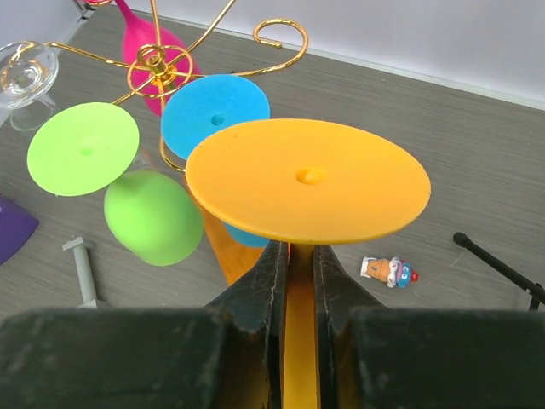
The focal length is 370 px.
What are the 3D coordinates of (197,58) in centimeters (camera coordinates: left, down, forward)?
(15.0, -29.6, 76.2)

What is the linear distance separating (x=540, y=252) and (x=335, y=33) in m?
0.516

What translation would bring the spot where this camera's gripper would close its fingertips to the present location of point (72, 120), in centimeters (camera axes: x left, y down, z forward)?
(15.5, -7.8, 13.0)

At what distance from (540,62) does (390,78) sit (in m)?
0.245

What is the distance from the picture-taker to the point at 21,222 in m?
0.637

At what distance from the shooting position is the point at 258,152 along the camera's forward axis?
0.410 feet

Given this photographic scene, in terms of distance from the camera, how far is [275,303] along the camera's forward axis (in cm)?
8.3

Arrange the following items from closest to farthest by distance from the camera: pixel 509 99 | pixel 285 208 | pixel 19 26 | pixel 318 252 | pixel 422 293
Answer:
pixel 285 208
pixel 318 252
pixel 422 293
pixel 509 99
pixel 19 26

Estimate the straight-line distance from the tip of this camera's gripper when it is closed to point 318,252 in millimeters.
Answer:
27

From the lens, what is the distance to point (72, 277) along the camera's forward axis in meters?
0.613

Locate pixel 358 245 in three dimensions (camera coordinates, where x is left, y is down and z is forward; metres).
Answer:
(-0.133, 0.064, 0.558)

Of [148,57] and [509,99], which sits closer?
[148,57]

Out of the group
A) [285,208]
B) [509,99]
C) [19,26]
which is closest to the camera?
[285,208]

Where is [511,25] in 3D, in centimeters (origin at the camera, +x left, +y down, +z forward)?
(-36.6, -27.6, 52.7)

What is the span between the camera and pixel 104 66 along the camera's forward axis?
78.9 centimetres

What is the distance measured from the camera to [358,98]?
666 millimetres

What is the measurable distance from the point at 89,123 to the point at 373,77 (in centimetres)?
54.7

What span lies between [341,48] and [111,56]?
476 millimetres

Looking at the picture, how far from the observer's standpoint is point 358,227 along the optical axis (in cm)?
9.6

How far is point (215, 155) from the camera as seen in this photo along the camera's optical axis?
121mm

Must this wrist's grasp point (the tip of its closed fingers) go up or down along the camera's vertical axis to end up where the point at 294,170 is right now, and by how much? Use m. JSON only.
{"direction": "up", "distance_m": 0.028}

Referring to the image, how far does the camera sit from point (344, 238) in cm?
9.2

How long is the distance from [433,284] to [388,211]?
1.565 feet

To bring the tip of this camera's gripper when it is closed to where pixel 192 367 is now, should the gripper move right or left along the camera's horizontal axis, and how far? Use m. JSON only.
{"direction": "left", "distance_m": 0.019}

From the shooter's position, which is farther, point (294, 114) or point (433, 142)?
point (294, 114)

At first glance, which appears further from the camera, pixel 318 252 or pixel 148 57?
pixel 148 57
